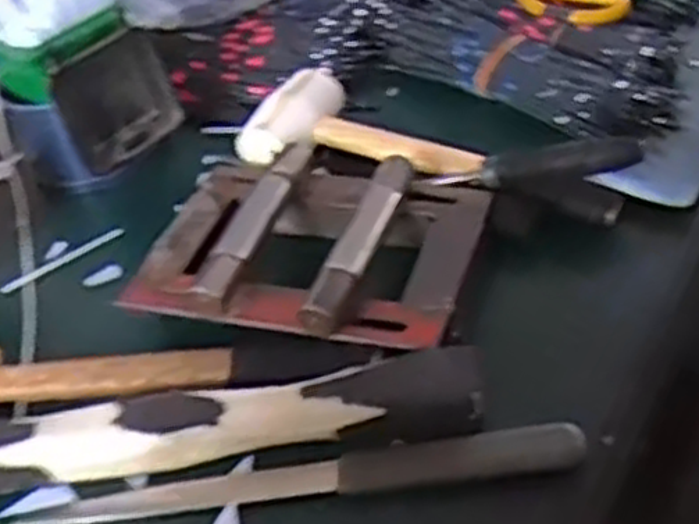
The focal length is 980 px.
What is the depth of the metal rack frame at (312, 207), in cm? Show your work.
Opposite edges: (158, 237), (463, 282)
True size ≈ 18.5 cm
Apparent size = √((463 - 158)² + (282 - 237)²) = 308 px
Depth = focal length · true size / apparent size = 980 · 18.5 / 308 = 58.9 cm
